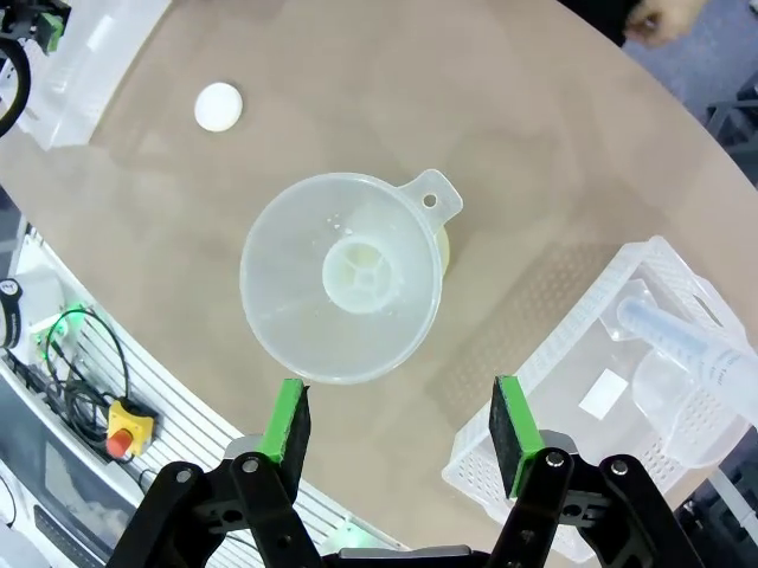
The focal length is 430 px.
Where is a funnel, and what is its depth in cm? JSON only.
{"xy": [344, 278], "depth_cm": 25.1}
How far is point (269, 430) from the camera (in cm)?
11.4
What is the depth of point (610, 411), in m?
0.407
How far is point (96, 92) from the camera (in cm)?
40.0
